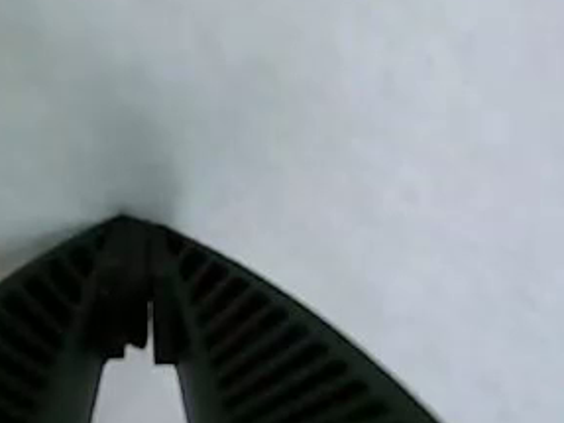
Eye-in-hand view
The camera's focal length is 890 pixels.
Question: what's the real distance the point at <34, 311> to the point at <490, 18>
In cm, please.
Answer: 8.4

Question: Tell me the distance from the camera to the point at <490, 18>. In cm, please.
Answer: 14.3

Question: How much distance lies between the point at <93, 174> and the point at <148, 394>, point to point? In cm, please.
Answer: 5.3

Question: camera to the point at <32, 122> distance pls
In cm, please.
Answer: 13.2

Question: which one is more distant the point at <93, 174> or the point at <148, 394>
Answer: point at <148, 394>

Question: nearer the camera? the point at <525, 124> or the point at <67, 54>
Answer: point at <67, 54>

